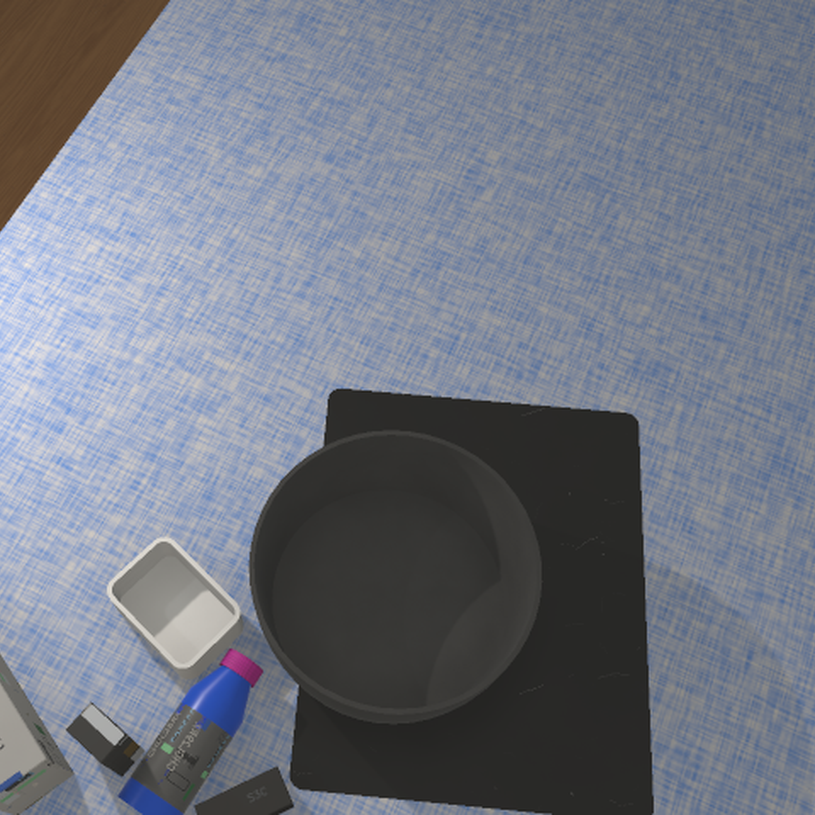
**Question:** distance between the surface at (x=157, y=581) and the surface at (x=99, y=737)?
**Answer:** 150 mm

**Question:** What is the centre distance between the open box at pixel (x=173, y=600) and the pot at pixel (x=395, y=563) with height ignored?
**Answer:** 159 mm

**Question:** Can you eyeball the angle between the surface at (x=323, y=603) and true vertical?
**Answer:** 90 degrees

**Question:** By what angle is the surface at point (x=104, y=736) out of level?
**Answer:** 0 degrees

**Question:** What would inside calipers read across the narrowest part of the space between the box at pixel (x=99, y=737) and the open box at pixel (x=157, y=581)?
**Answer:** 55 mm

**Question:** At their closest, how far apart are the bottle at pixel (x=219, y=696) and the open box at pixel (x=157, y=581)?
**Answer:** 7 mm

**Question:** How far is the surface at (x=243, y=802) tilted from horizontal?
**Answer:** 0 degrees

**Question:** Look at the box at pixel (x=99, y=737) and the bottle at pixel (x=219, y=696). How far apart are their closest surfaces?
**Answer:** 7 mm

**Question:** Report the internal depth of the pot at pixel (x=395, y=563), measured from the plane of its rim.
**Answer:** 89 mm

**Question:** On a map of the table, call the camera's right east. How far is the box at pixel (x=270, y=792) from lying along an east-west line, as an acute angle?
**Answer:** 27 degrees

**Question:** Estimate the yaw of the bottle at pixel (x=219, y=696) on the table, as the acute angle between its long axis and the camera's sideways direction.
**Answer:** 60 degrees

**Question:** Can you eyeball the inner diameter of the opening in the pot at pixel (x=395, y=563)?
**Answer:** 194 mm

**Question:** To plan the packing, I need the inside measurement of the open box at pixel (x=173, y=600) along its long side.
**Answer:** 82 mm

